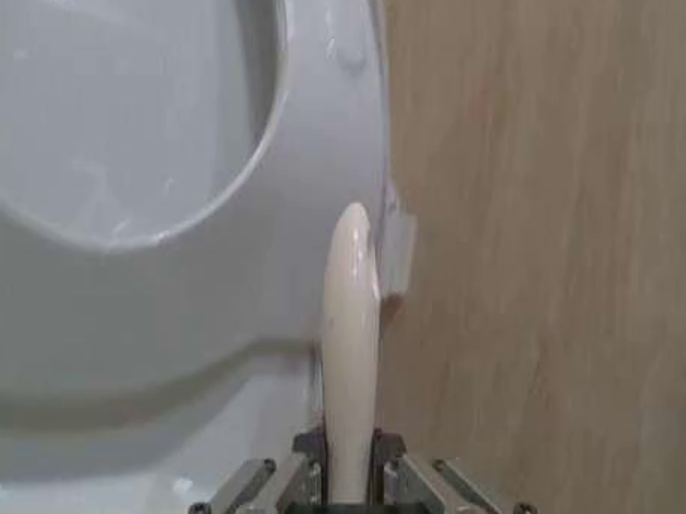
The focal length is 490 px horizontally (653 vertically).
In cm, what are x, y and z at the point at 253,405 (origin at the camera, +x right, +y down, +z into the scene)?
(-6.2, 7.6, 32.5)

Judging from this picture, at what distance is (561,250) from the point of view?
54.5cm

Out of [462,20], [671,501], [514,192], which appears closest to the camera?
[671,501]

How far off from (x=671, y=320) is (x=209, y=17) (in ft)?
1.465

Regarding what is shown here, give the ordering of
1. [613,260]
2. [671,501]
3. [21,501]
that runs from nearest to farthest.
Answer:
[21,501]
[671,501]
[613,260]

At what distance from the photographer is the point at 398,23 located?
2.568 feet

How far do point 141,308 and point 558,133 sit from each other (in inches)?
19.07

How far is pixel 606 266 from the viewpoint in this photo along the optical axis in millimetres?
507

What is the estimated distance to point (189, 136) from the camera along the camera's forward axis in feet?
1.046

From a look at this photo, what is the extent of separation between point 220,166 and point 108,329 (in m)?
0.114

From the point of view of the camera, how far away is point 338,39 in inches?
12.76

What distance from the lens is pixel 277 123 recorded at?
29.0 centimetres

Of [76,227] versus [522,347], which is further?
[522,347]

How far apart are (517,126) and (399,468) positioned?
515 mm

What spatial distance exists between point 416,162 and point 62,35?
0.510 meters

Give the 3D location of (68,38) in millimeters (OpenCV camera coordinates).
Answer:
(-161, -95, 283)

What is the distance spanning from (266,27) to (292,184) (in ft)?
0.292

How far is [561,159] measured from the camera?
22.01 inches

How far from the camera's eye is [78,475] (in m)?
0.273

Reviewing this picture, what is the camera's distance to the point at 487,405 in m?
0.582

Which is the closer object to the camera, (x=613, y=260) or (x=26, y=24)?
(x=26, y=24)

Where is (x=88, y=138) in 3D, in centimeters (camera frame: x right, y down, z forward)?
(-15.0, -5.2, 28.3)

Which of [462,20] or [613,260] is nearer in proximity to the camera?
[613,260]
